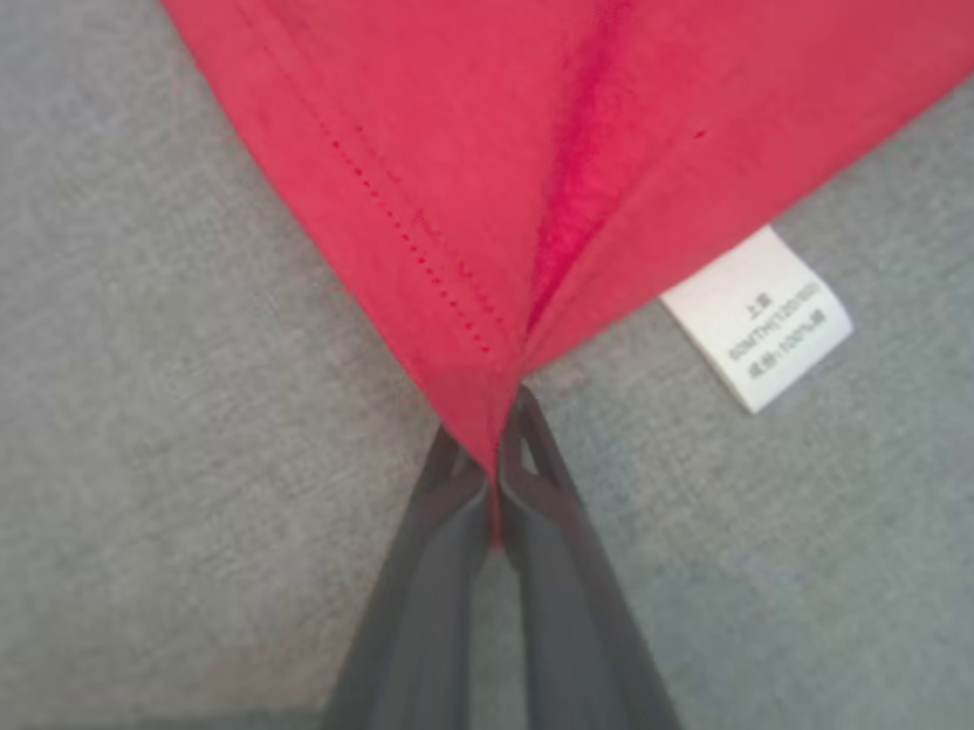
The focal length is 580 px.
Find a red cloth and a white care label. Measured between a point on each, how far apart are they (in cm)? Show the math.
Red cloth: at (543, 95), depth ≈ 10.9 cm
White care label: at (762, 317), depth ≈ 10.5 cm
Gap in the image plane ≈ 5.7 cm
Depth gap = 10.9 - 10.5 = 0.4 cm
Distance = √(gap in the image plane² + depth gap²) = √(5.7² + 0.4²) = 5.7 cm
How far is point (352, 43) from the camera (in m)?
0.106
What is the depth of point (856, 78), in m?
0.108
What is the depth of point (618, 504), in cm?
10.1
